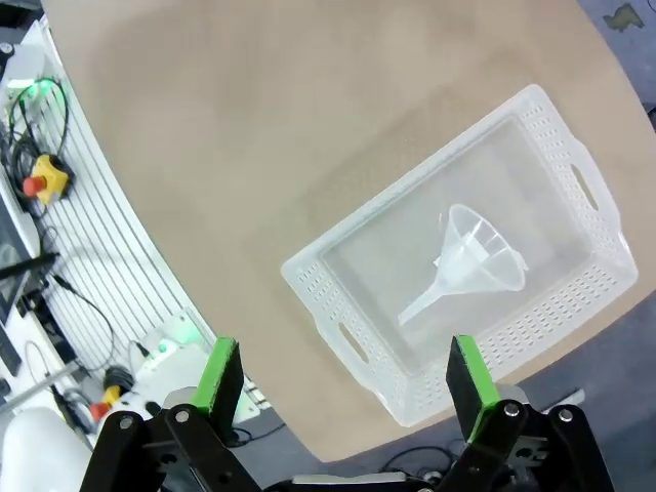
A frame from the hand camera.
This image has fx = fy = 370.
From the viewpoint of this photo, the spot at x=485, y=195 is three hundred fifty-six millimetres away.
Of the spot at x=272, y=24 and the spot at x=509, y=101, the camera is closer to the spot at x=509, y=101.
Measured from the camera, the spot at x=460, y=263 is three hundred seventy-six millimetres away.
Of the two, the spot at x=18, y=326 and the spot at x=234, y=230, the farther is the spot at x=18, y=326.
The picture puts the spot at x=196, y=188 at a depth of four hundred twenty-one millimetres.
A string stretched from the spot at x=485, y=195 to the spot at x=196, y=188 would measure three hundred twenty-six millimetres.
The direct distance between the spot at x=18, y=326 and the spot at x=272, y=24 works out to nine hundred seven millimetres.
